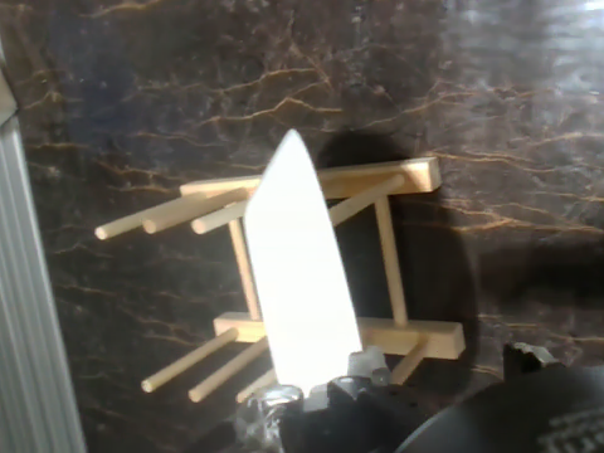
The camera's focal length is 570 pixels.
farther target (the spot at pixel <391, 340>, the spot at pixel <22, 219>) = the spot at pixel <22, 219>
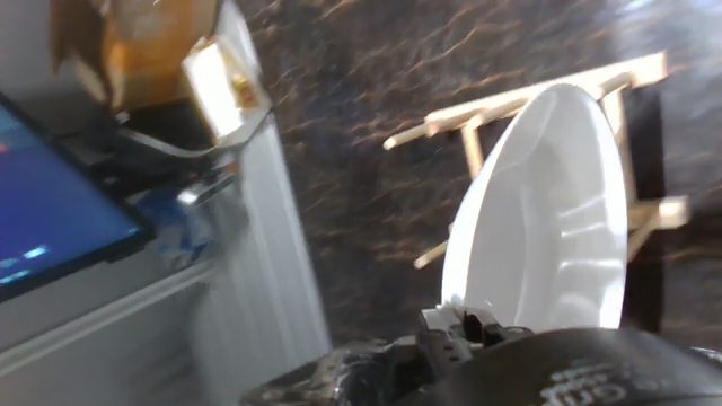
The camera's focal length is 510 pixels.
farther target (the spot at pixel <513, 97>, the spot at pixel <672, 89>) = the spot at pixel <513, 97>
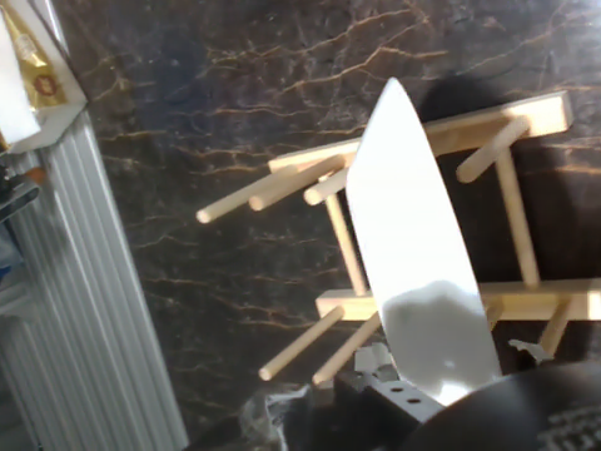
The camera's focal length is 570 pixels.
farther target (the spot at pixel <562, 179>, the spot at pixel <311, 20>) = the spot at pixel <311, 20>
